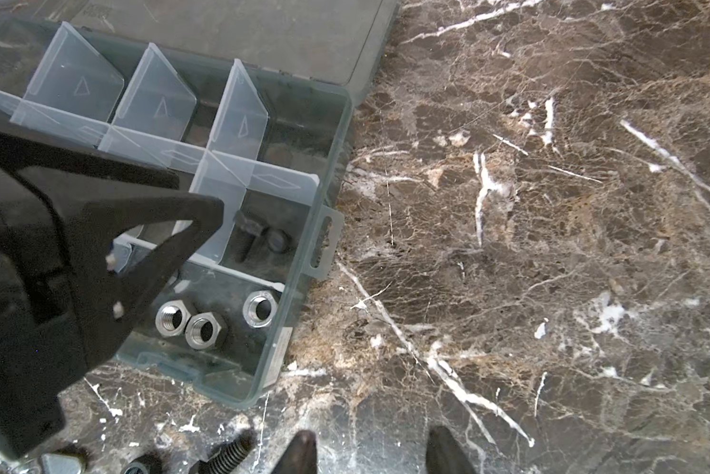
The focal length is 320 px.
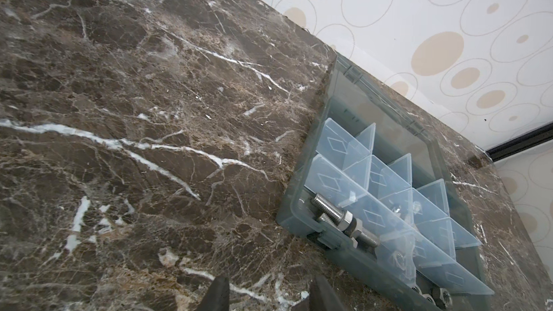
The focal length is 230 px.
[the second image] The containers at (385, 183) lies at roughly 32.0 centimeters from the camera.
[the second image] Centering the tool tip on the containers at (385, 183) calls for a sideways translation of 16.8 centimeters to the right.
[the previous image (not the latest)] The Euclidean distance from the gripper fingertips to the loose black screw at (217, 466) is 16.3 centimeters.
